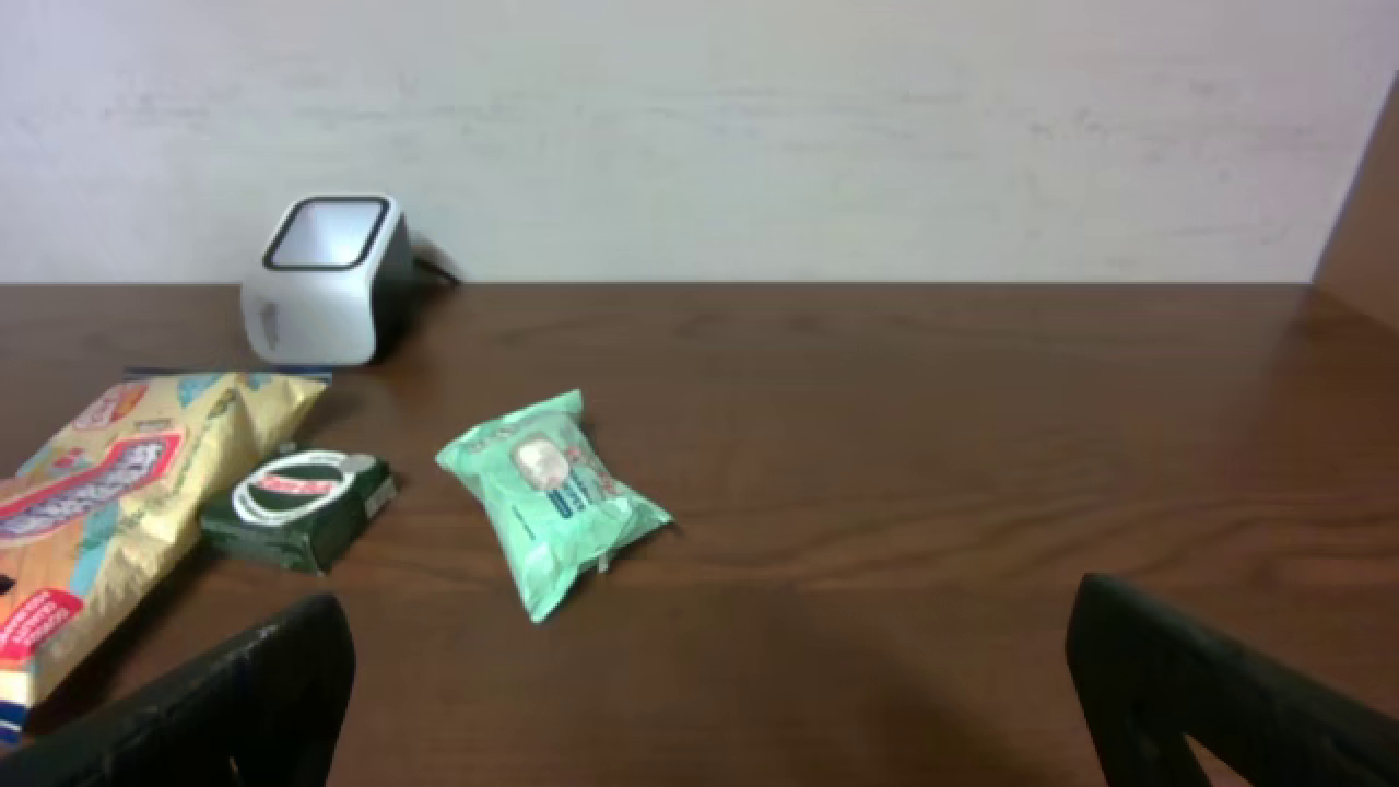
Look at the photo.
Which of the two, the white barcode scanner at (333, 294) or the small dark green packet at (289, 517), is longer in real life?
The white barcode scanner
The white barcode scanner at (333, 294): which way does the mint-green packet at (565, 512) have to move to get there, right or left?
Left
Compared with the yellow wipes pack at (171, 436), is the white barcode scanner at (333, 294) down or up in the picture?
Up
